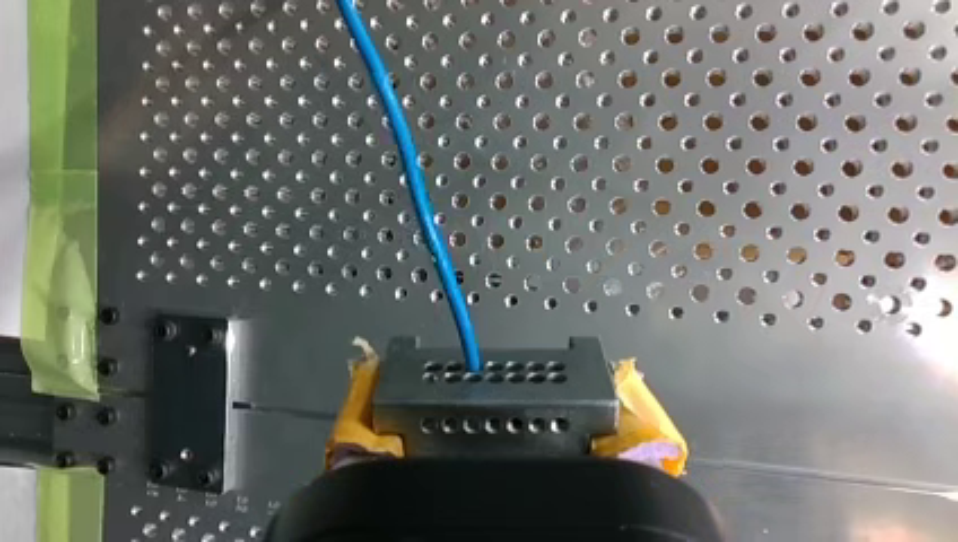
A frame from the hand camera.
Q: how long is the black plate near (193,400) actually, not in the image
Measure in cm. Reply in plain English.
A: Measured along its longest side, the black plate near (193,400) is about 9.7 cm.
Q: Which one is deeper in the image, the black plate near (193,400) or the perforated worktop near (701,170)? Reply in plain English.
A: Comparing the black plate near (193,400) and the perforated worktop near (701,170), the more distant object is the black plate.
